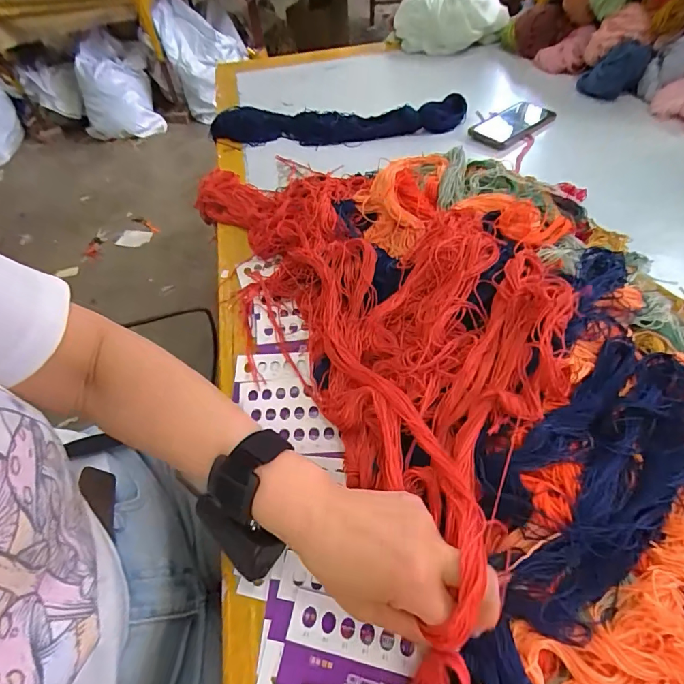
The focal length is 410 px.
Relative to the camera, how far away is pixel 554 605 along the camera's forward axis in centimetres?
26.1

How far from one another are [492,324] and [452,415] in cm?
8.3

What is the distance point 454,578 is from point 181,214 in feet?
6.098

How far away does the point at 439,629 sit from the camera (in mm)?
224

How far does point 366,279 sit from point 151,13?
2.579 metres

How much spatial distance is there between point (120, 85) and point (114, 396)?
2636mm

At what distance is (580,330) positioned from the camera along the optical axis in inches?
13.47

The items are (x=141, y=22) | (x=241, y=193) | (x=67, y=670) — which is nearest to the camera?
(x=67, y=670)

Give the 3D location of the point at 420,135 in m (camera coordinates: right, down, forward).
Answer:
(0.138, -0.364, 0.730)

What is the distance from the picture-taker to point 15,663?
7.37 inches

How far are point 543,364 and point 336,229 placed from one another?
27.8 cm

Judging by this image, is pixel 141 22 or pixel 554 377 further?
pixel 141 22

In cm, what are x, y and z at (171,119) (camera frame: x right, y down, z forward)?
(-102.0, -132.9, 247.1)

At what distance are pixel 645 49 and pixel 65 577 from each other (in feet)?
3.555

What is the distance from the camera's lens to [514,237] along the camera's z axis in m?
0.424

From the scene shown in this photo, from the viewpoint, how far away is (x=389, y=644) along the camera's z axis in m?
0.274

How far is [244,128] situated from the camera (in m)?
0.759

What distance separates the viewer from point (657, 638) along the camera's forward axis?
240 millimetres

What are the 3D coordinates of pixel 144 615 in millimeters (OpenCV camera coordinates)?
(-150, 207, 313)

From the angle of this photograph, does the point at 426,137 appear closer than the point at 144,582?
No

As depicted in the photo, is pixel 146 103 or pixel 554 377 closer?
pixel 554 377

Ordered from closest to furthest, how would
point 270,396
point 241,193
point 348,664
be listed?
point 348,664
point 270,396
point 241,193

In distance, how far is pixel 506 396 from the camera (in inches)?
12.26
